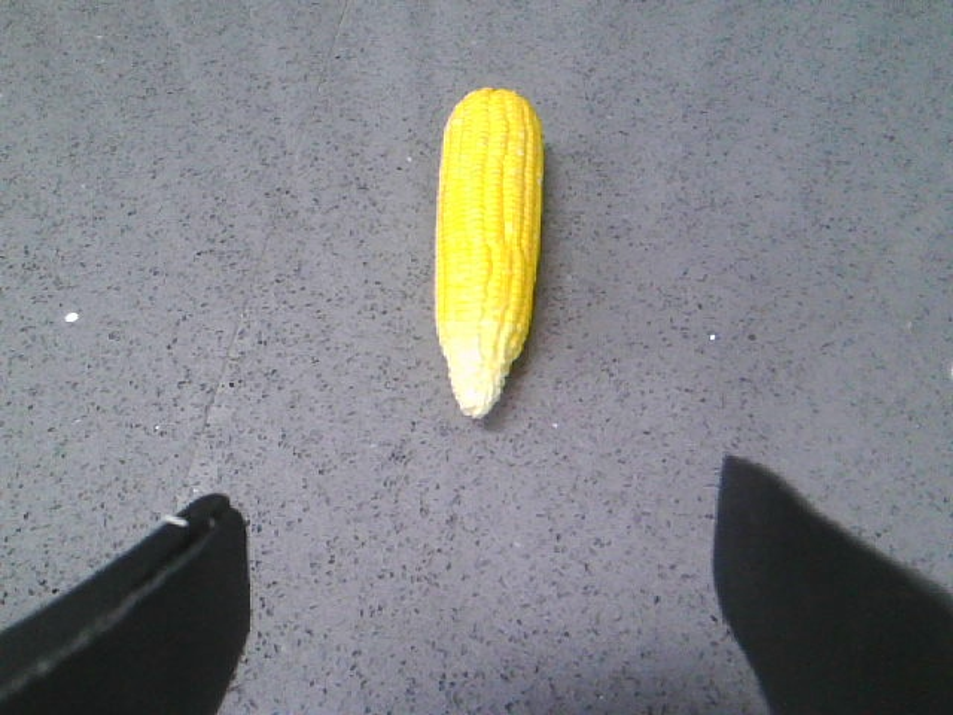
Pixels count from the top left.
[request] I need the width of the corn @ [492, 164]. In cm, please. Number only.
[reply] 4.6
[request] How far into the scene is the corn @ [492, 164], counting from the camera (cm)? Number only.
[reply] 34.1
